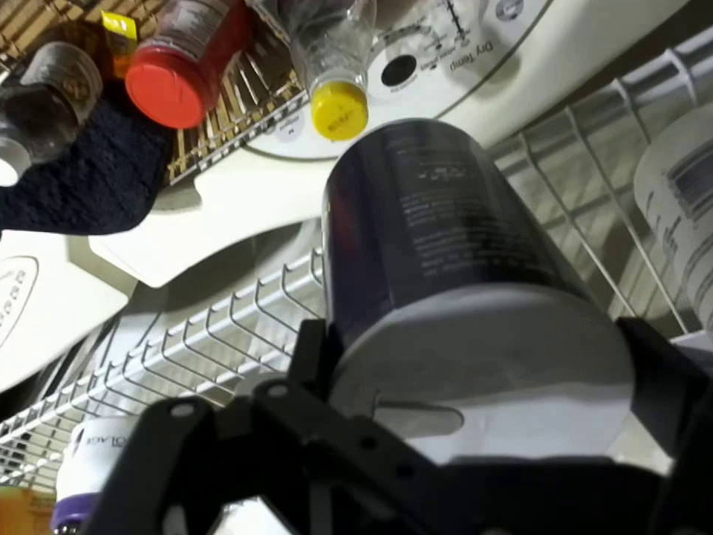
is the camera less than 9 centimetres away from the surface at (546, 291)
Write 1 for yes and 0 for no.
0

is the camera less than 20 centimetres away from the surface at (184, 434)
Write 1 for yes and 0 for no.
1

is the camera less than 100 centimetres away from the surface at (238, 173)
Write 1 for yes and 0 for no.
1

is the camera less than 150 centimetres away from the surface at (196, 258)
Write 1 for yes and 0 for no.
1

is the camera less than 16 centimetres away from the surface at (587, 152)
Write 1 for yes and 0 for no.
0

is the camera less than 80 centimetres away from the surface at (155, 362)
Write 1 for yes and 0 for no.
1

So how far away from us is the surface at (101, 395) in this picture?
Its depth is about 47 centimetres.

